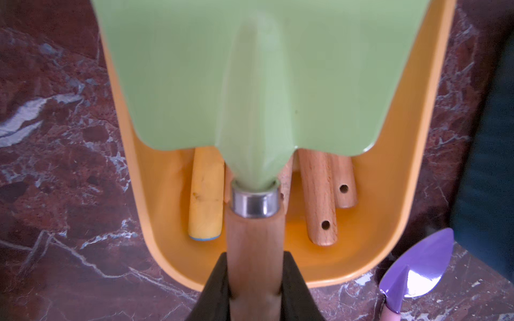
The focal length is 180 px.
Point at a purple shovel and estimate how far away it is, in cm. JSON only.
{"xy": [413, 275], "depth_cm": 21.1}
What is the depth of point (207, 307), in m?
0.06
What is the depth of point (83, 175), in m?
0.16
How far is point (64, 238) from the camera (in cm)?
17.1
